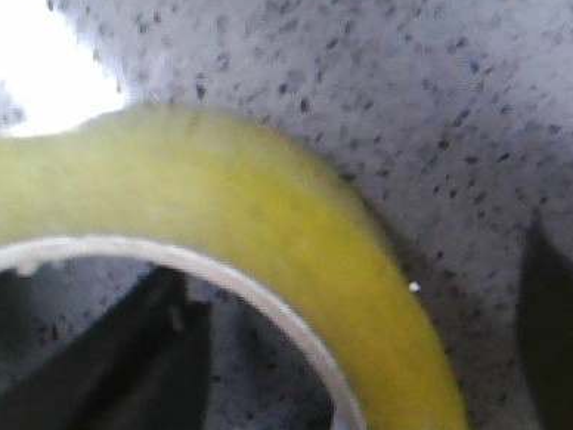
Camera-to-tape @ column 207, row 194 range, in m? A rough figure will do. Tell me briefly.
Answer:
Roughly 0.10 m from the viewpoint.
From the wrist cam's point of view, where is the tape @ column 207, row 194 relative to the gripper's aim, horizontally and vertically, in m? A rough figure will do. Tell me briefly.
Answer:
You'd go 0.02 m left and 0.02 m up.
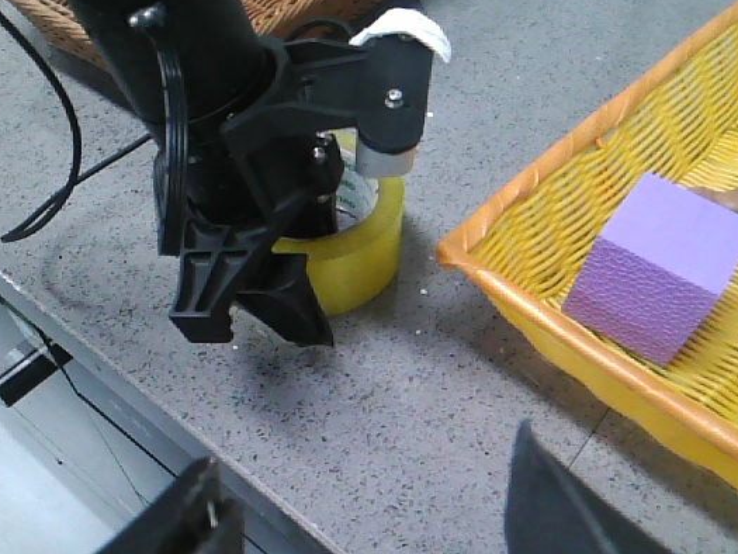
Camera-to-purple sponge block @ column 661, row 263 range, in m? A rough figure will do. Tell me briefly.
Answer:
Roughly 0.32 m from the viewpoint.
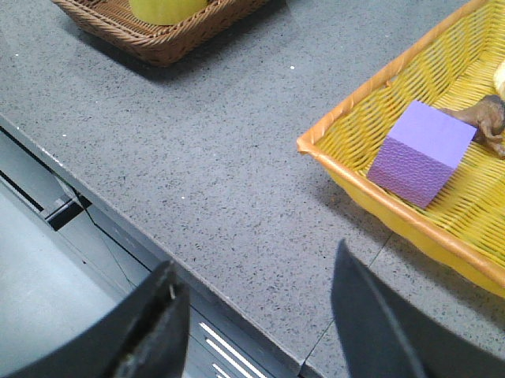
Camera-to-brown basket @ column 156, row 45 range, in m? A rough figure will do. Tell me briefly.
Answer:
Roughly 0.44 m from the viewpoint.
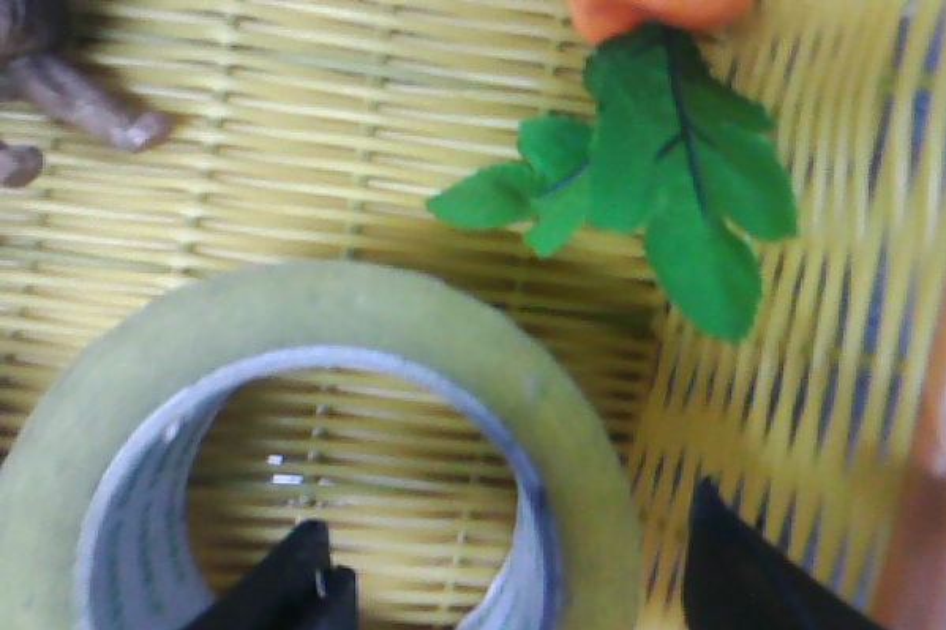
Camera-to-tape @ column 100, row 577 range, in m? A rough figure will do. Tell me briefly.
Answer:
Roughly 0.14 m from the viewpoint.
